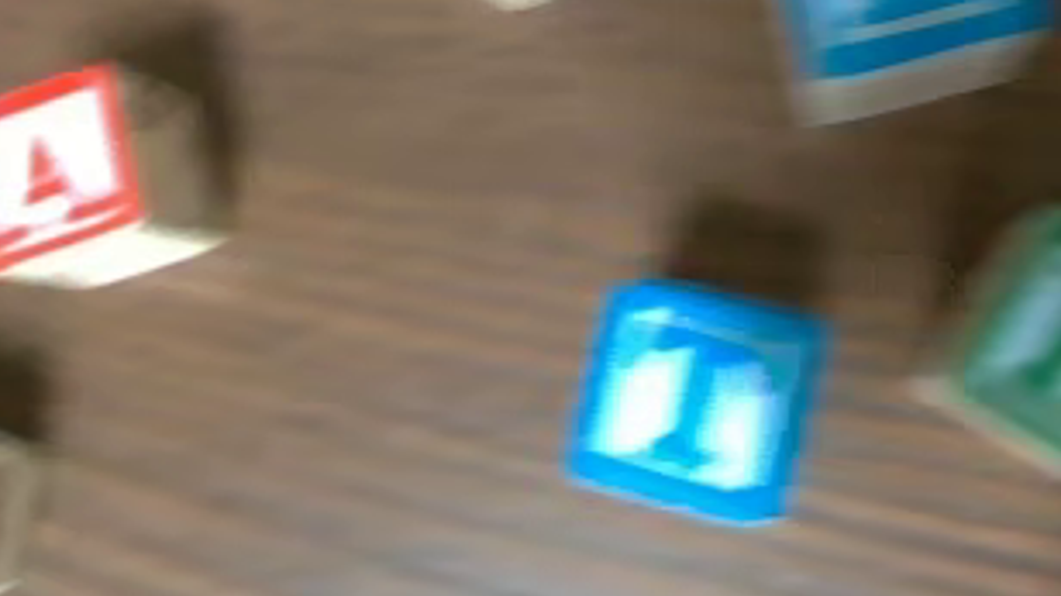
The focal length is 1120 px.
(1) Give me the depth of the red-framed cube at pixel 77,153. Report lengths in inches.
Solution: About 7.3 inches
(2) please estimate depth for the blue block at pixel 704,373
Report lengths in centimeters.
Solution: About 16.0 centimeters
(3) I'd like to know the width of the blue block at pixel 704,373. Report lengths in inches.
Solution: About 1.3 inches
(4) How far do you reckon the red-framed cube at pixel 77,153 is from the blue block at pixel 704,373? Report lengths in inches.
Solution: About 4.3 inches
